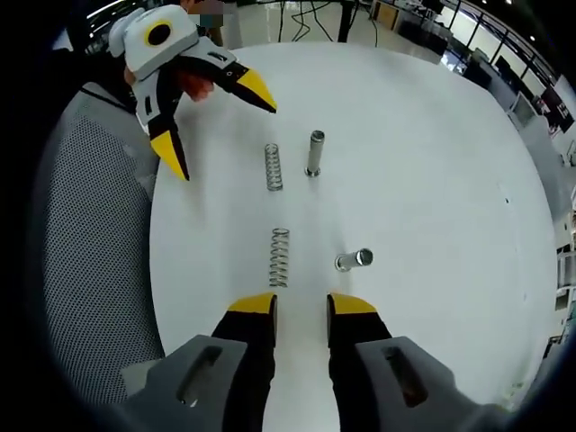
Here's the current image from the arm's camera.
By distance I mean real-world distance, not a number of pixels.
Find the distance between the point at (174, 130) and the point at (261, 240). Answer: The distance from the point at (174, 130) to the point at (261, 240) is 0.133 metres.
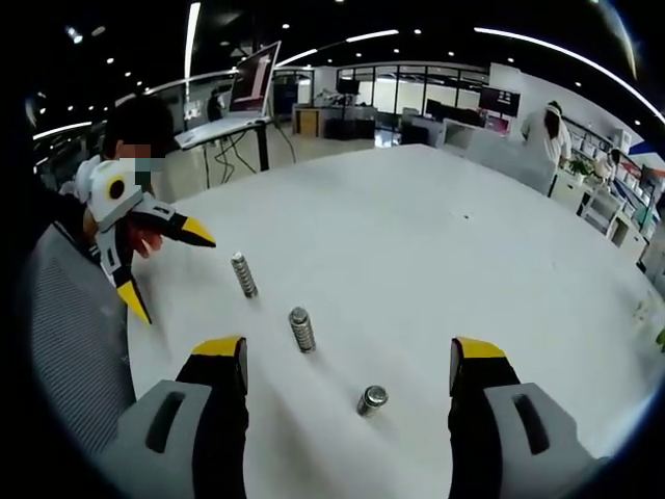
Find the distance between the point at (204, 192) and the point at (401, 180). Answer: The distance from the point at (204, 192) to the point at (401, 180) is 0.529 metres.
